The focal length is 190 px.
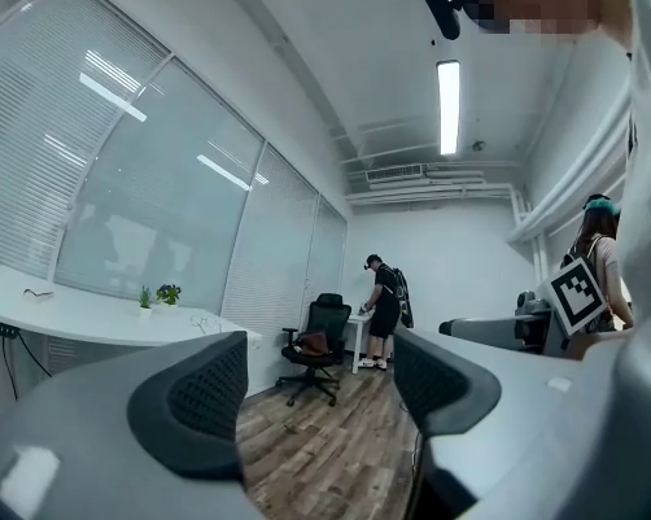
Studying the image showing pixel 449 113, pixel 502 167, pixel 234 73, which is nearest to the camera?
pixel 234 73

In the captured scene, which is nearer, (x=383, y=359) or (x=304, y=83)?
(x=304, y=83)

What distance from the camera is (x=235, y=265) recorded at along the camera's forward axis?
1.48 metres

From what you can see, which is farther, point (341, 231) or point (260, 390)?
point (341, 231)

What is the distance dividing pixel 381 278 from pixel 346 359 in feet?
4.66

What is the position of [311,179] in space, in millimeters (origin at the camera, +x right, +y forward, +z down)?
(-178, 2393, -1041)

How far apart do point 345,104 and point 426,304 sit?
3.13m

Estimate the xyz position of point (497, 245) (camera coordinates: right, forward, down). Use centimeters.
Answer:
(280.7, 259.9, -16.0)

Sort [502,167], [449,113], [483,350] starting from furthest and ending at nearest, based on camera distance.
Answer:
1. [502,167]
2. [449,113]
3. [483,350]

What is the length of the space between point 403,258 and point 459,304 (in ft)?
3.76

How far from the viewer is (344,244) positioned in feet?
11.28

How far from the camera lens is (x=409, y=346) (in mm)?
74

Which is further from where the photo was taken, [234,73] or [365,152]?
[365,152]

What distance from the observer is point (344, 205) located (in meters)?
3.34

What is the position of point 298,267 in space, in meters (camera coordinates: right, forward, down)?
(-0.306, 2.250, 0.092)

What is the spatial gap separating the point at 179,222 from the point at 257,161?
0.90 meters

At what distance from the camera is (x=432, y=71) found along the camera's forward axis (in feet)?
4.69

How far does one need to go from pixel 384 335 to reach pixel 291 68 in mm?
3823

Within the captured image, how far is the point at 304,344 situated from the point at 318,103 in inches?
119.87

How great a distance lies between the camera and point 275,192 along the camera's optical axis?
1834mm

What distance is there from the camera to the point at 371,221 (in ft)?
11.62

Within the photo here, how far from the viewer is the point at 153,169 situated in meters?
0.85

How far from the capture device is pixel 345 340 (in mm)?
1864
